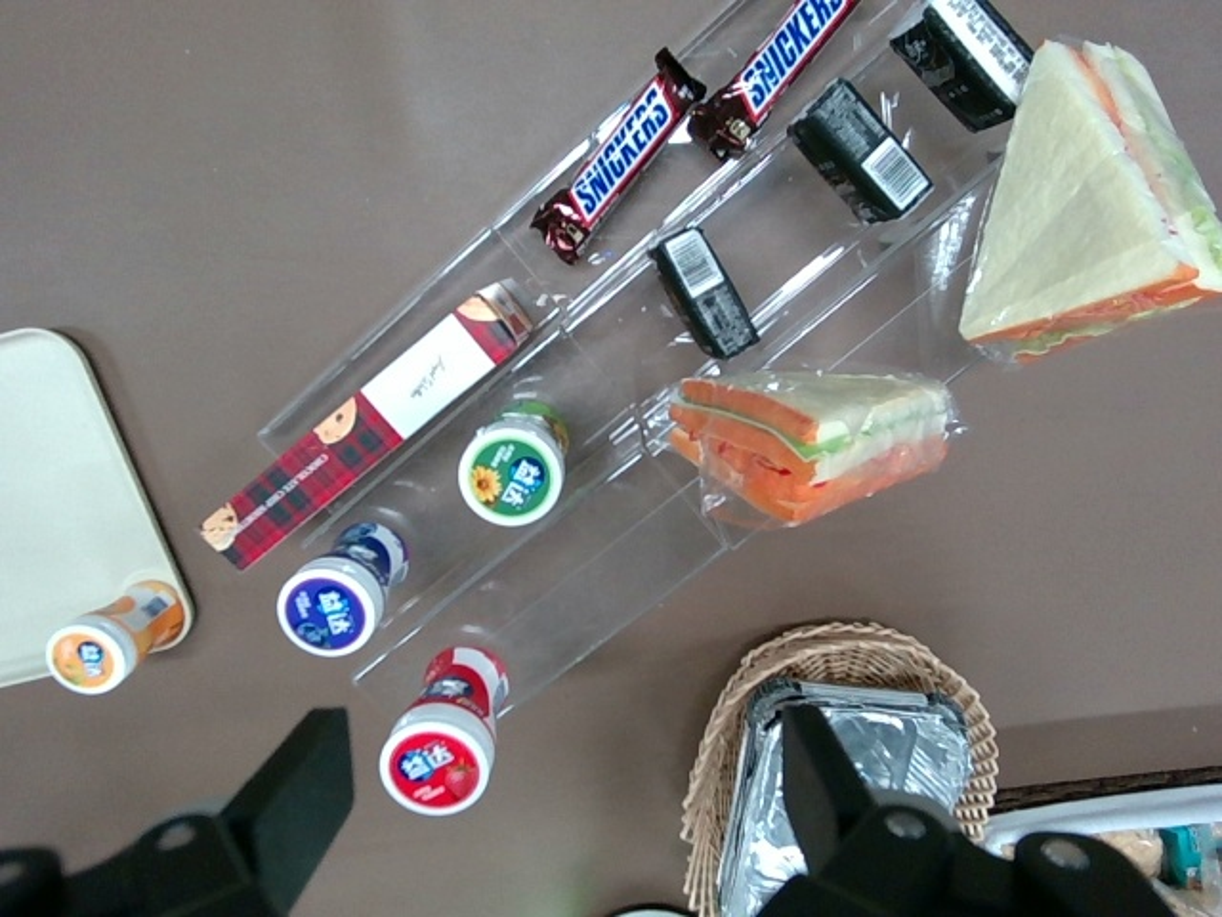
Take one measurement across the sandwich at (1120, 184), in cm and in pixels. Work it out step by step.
True size ≈ 13.1 cm
Edge pixels: (1082, 337), (1148, 74)
Size in pixels = √((1148 - 1082)² + (337 - 74)²) = 271 px
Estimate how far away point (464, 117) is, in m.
0.501
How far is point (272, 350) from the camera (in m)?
0.544
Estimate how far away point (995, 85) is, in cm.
37.0
